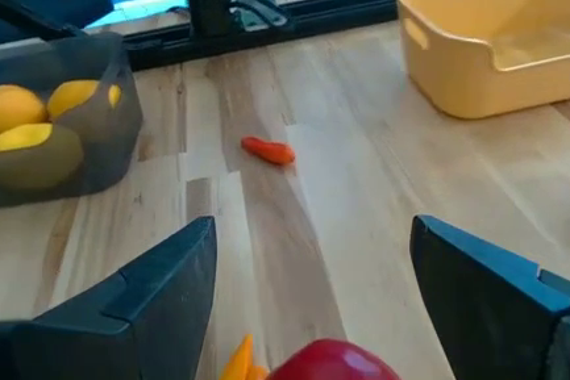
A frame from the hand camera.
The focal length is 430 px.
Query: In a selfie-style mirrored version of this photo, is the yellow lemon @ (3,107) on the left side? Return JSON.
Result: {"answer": "no"}
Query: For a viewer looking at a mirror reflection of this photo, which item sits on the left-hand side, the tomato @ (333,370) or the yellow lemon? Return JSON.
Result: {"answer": "the tomato"}
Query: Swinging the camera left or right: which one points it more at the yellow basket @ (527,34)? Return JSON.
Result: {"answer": "right"}
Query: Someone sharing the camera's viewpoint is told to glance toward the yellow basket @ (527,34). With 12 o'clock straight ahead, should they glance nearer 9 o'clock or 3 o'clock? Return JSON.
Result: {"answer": "3 o'clock"}
